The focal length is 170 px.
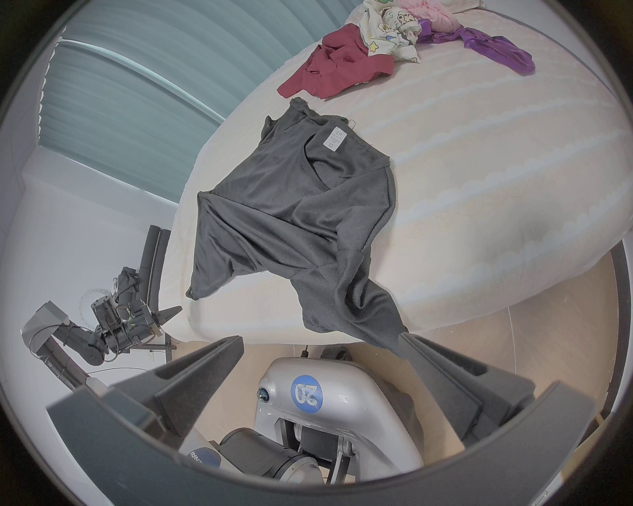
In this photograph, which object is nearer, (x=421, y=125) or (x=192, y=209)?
(x=421, y=125)

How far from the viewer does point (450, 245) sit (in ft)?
0.42

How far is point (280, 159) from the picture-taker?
0.950 ft

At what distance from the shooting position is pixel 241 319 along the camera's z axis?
26.9 centimetres

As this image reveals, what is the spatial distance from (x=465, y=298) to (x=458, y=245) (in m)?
0.05

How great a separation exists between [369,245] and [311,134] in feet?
0.81

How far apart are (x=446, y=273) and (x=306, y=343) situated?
19.9 cm

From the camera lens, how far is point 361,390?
297 mm

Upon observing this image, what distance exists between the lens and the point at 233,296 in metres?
0.29

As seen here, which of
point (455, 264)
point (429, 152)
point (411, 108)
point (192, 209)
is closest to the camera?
point (455, 264)

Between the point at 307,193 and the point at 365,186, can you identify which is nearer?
the point at 365,186

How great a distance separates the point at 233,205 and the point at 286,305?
0.28 m

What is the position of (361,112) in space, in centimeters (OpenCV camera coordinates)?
(7.6, -23.5, 22.7)

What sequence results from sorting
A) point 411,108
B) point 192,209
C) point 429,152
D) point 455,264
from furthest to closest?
point 192,209 > point 411,108 > point 429,152 > point 455,264

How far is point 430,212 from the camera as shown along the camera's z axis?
0.474ft

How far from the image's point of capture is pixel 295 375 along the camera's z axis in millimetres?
388

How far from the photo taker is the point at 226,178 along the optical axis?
462 mm

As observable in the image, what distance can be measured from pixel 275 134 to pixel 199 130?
5.570 ft

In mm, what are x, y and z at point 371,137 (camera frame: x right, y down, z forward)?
(78, -164, 206)

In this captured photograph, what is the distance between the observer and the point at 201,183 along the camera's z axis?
0.68 meters

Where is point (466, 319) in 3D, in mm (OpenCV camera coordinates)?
(132, 58, 114)

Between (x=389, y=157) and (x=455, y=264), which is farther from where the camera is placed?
(x=389, y=157)

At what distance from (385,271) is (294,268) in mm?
105
